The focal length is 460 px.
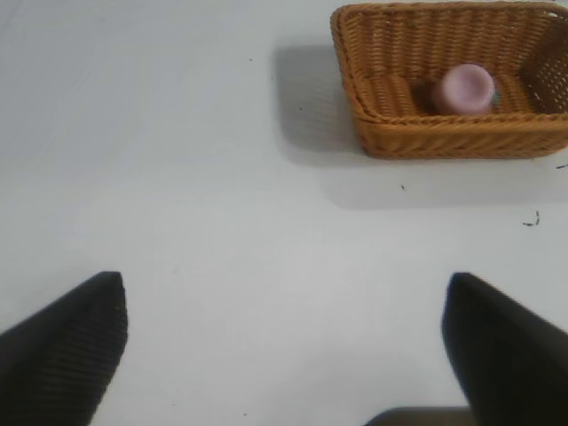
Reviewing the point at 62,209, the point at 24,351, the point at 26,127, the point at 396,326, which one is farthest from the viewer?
the point at 26,127

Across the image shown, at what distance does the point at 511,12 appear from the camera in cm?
51.5

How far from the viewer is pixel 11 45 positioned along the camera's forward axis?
0.58m

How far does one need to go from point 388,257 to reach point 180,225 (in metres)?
0.20

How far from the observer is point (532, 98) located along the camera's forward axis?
0.54 meters

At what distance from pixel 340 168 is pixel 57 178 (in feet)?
0.95

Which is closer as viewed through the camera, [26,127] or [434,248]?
[434,248]

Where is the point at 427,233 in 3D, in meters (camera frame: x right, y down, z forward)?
(0.130, 0.031, 0.435)

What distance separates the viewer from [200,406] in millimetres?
343

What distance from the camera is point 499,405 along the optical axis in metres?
0.10

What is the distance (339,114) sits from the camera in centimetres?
52.8

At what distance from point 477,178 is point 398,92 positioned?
0.14 m

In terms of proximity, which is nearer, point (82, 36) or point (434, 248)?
point (434, 248)

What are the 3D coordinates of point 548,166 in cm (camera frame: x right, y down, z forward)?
(27.3, -3.7, 48.7)

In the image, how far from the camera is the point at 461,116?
1.387 ft

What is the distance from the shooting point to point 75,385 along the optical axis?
3.87 inches

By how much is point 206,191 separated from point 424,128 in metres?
0.22

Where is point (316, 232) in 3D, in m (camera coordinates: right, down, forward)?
(0.025, 0.029, 0.435)

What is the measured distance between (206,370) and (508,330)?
1.002ft

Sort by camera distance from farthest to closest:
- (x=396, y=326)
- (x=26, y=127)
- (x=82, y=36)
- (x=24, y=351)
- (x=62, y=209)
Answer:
1. (x=82, y=36)
2. (x=26, y=127)
3. (x=62, y=209)
4. (x=396, y=326)
5. (x=24, y=351)

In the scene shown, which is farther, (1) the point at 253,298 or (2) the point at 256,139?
(2) the point at 256,139

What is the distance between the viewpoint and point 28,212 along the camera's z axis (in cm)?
44.5

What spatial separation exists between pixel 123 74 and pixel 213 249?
0.27 m
